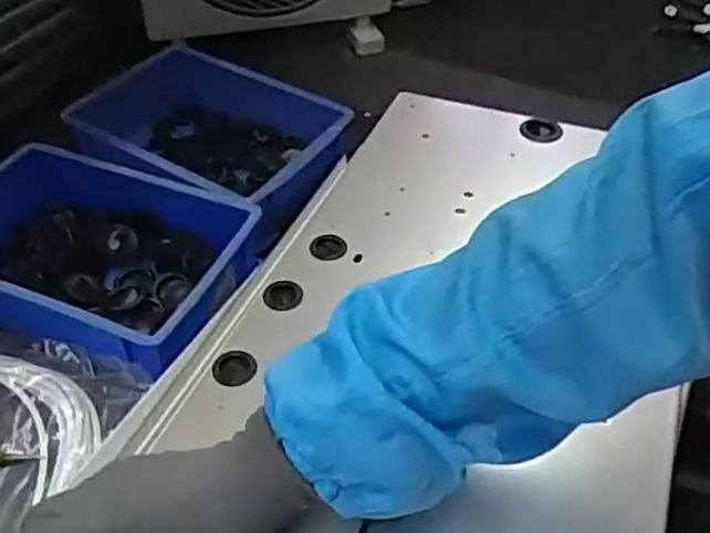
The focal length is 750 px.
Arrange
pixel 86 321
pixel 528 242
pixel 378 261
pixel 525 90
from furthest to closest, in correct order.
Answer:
1. pixel 525 90
2. pixel 86 321
3. pixel 378 261
4. pixel 528 242

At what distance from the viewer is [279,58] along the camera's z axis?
3.758 feet

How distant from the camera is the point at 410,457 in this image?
35.6 cm

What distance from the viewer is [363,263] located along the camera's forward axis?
0.59 meters

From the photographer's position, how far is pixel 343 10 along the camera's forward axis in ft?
3.76

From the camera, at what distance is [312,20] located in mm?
1139

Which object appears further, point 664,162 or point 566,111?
point 566,111

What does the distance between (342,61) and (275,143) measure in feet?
1.02

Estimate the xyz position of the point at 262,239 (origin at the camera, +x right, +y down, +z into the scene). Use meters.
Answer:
(-0.100, -0.029, 0.811)

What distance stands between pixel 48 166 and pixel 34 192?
0.03 metres

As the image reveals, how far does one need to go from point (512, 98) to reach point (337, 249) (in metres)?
0.59

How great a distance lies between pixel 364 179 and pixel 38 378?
352 millimetres

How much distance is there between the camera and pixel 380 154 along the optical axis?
2.293 feet

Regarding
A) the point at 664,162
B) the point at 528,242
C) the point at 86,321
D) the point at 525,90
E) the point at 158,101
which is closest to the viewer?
the point at 664,162

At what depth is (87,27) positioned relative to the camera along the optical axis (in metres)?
1.07

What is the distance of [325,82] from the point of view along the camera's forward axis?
1170 mm

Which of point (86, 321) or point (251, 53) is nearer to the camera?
point (86, 321)

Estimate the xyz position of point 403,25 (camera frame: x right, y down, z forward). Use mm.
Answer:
(77, -383, 1187)

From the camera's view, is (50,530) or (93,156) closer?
(50,530)

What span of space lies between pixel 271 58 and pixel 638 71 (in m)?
0.58

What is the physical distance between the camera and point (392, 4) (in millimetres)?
1213

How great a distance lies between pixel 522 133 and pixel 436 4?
24.26 inches

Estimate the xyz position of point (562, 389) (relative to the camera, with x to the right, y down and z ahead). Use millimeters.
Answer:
(95, 57, 343)
